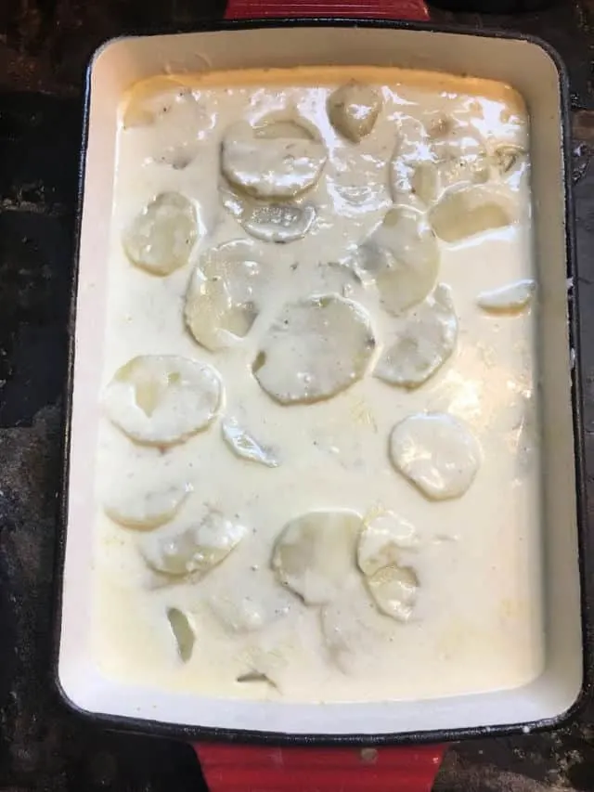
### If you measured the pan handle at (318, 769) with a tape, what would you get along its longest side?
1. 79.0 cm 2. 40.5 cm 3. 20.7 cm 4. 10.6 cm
4

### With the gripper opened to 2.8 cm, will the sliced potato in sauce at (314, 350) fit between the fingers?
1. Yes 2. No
2

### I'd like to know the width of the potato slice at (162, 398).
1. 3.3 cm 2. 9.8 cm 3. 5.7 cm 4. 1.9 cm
3

